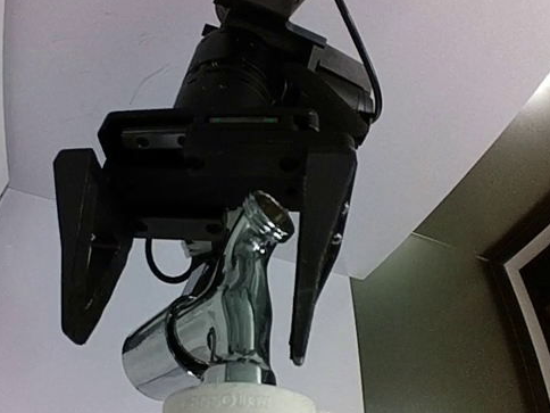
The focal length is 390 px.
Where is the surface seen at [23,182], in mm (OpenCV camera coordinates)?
(-578, -64, 775)

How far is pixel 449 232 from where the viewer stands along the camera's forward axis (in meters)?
1.521

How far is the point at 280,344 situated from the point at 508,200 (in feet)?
3.750

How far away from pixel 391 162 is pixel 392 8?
12.88 inches

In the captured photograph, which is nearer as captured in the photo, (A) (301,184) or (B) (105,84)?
(A) (301,184)

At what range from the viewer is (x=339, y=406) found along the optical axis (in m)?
0.803

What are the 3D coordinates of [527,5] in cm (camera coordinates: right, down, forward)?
(44.7, -35.5, 53.1)

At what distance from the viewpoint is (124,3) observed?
534mm

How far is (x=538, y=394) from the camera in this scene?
1.204 m

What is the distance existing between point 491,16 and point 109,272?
0.695 meters

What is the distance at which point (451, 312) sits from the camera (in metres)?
1.265

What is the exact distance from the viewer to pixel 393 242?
3.236 ft

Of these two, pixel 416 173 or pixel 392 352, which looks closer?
pixel 416 173

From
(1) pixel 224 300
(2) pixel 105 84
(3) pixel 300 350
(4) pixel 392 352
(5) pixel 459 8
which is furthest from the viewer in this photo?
(4) pixel 392 352

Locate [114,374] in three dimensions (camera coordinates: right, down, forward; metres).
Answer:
(-0.299, 0.315, 0.644)

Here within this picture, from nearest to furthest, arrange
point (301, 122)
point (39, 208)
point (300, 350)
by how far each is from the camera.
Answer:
point (300, 350) → point (301, 122) → point (39, 208)

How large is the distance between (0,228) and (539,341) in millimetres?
1913

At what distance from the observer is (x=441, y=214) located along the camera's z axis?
1.440 meters

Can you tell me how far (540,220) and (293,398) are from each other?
1.860 meters

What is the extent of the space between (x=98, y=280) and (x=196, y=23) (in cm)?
53.3

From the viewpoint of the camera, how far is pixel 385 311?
1.105 meters

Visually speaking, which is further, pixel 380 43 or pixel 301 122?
pixel 380 43

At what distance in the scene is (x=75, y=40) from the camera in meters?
0.563
